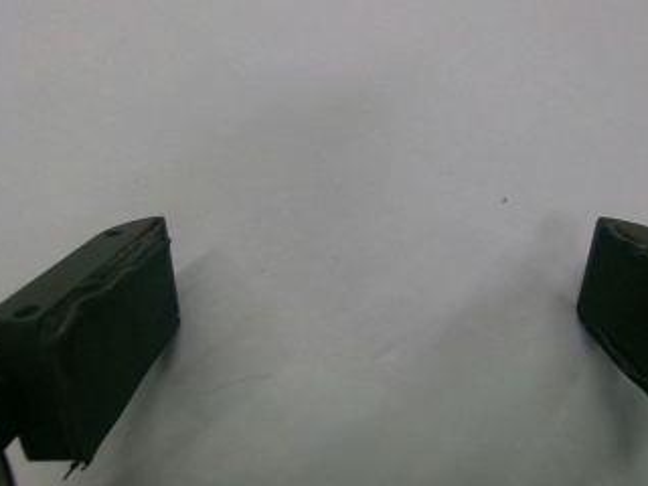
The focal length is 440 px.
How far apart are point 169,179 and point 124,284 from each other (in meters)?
0.047

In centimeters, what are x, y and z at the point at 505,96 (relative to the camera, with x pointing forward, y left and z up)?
(11.9, -5.1, 4.1)

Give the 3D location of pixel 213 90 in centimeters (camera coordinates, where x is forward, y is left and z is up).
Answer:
(12.4, 3.0, 4.3)

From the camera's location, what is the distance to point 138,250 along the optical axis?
78mm

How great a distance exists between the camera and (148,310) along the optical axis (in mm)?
79

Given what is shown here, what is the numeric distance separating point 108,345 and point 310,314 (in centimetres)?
4.1

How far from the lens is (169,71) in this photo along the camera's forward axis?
0.128m

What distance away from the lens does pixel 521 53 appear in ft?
0.412

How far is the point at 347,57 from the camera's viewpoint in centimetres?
12.7

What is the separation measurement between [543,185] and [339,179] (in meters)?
0.052

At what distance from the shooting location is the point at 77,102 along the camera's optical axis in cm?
12.5

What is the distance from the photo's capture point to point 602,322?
0.079 meters

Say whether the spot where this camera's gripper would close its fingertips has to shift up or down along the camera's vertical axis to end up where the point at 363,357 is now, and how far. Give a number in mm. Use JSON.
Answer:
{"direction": "down", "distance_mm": 22}

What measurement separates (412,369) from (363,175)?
0.049 meters

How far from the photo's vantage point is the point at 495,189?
0.108 metres

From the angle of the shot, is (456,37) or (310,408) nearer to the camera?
(310,408)

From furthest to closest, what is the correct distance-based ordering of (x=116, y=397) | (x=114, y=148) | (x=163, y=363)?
1. (x=114, y=148)
2. (x=163, y=363)
3. (x=116, y=397)

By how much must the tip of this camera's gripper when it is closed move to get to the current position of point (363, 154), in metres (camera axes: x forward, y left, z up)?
(0.003, 0.006, 0.025)

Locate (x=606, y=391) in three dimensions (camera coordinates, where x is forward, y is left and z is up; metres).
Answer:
(0.088, -0.059, -0.031)

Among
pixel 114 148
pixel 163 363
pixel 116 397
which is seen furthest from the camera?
pixel 114 148

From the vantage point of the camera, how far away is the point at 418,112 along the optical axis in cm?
11.9

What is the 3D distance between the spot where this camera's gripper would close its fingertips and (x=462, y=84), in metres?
0.053

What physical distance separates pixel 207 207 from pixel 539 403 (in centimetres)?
8.7

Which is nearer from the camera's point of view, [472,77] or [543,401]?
[543,401]

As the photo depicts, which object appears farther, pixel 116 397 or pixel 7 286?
pixel 7 286

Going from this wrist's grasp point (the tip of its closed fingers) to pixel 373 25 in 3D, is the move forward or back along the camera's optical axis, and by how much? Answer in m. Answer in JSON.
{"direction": "forward", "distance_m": 0.022}
